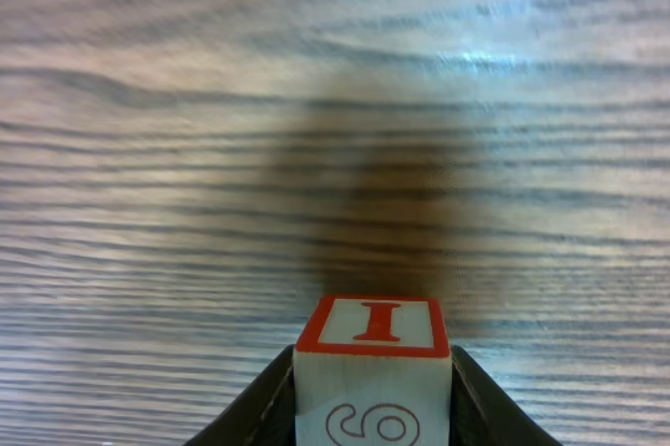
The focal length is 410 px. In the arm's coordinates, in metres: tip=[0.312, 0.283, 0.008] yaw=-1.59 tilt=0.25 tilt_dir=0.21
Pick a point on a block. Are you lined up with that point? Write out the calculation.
Block: pixel (371, 353)
Where the gripper would land: (371, 368)
Error right in the picture ≈ 0.001 m
Error up in the picture ≈ 0.012 m
Picture right, in the arm's axes = (cos(yaw), sin(yaw)) = (cos(-1.59), sin(-1.59)) = (-0.019, -1.000)
Picture up, in the arm's axes = (-sin(yaw), cos(yaw)) = (1.000, -0.019)
Move = error right * picture right + error up * picture up = 0.001 * (-0.019, -1.000) + 0.012 * (1.000, -0.019) = (0.012, -0.001) m
Goal = tip + move = (0.312, 0.283) + (0.012, -0.001) = (0.324, 0.282) m
Length of the move = sqrt(0.012^2 + (-0.001)^2) = 0.012 m
Lined up (within 0.02 m)? 0.012 < 0.02, so yes
